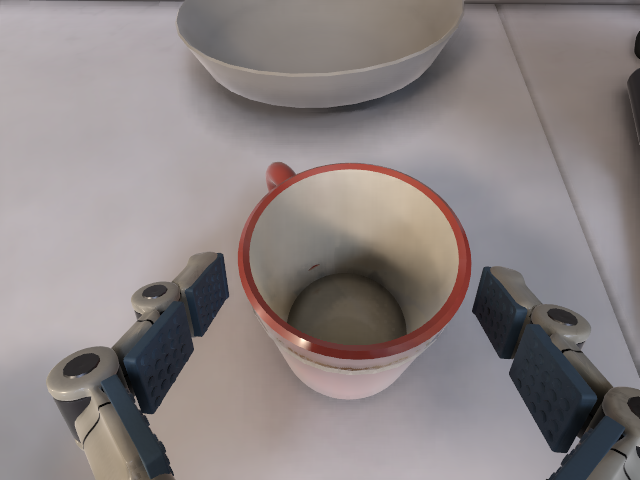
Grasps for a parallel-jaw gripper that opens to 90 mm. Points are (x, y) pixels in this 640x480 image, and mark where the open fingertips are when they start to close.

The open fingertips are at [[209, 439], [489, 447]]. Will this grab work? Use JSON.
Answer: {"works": false, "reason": "misses"}

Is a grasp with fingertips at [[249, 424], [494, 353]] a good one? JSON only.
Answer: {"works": false, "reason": "slips"}

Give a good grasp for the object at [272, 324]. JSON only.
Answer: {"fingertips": [[268, 340], [423, 321]]}

